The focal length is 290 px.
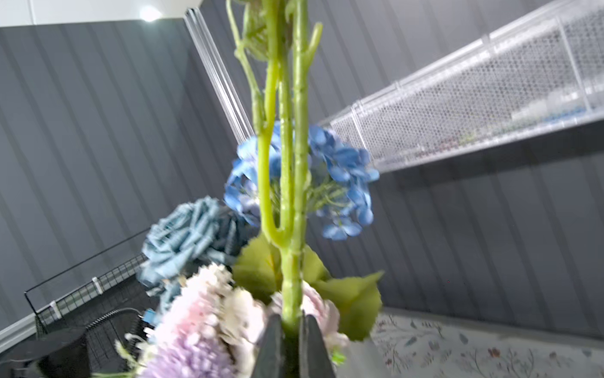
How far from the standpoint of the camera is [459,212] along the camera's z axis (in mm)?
561

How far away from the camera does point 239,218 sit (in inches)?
12.18

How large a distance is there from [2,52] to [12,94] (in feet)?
0.290

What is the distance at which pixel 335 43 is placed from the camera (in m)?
0.589

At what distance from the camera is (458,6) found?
0.429 meters

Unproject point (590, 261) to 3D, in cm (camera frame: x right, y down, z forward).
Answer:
(43.3, 10.0, 45.7)

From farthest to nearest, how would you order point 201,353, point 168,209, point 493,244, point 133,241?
point 168,209, point 133,241, point 493,244, point 201,353

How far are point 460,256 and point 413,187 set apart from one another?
157mm

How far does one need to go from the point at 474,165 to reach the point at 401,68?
0.205 meters

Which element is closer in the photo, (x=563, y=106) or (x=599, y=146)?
(x=563, y=106)

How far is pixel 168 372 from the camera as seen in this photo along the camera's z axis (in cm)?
19.6

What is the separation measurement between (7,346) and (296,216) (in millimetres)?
744

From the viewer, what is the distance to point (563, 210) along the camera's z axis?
0.452 metres

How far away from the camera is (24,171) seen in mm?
579

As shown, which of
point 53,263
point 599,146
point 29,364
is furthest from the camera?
point 53,263

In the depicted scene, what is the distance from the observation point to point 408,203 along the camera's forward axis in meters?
0.630

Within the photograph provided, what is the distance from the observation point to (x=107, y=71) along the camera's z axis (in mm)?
698

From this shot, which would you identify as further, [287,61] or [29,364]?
[29,364]

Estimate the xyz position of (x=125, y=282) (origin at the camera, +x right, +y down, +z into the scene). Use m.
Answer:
(-0.401, 0.197, 0.660)

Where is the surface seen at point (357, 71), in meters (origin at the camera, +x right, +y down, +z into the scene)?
(0.113, -0.229, 0.584)

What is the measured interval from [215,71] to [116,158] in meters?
0.377

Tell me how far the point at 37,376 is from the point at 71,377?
0.027 metres

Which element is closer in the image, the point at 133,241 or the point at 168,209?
the point at 133,241
